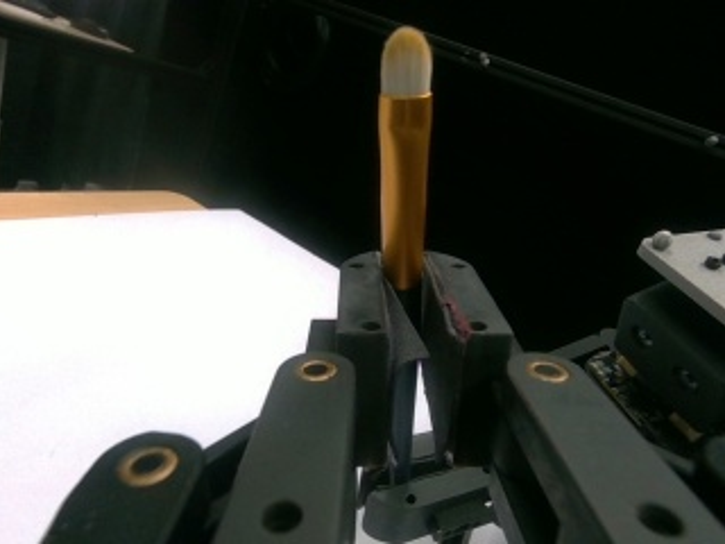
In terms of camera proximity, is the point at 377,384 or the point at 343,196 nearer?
the point at 377,384

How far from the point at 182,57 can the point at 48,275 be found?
120.6cm

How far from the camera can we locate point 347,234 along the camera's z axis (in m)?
1.373

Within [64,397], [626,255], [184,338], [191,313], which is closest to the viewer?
[64,397]

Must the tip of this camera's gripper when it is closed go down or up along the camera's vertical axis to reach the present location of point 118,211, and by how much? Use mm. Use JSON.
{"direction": "up", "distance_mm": 71}

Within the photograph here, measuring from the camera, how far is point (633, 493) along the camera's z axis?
50 mm

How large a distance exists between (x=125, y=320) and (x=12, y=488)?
0.141 metres

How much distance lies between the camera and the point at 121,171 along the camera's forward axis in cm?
225.5

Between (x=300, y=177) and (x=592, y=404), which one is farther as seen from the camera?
(x=300, y=177)

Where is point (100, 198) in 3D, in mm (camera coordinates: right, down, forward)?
(-289, -81, 537)

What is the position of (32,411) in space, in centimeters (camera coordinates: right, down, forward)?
(-15.9, 6.7, 23.2)

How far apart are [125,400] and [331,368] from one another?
23.2 centimetres

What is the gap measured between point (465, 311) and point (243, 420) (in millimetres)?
233

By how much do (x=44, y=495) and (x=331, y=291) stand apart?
329 millimetres

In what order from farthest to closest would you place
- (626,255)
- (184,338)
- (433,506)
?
(626,255) > (184,338) > (433,506)

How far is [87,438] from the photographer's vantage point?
0.760 feet

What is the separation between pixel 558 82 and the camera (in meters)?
1.084

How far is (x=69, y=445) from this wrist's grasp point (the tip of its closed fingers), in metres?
0.195

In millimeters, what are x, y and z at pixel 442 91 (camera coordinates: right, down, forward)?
(198, -444, 1215)

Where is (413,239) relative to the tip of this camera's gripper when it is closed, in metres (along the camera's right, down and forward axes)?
(0.003, -0.014, -0.011)

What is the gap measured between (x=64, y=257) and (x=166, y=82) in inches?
45.83

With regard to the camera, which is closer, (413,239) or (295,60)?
(413,239)

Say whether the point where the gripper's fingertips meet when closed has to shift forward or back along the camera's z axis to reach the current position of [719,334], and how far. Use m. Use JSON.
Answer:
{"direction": "forward", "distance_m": 0.040}

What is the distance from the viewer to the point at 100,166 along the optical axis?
2.170 meters

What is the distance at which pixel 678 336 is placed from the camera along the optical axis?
0.512 feet

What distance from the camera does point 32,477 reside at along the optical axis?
8.02 inches

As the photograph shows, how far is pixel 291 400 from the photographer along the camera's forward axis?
6.6 cm
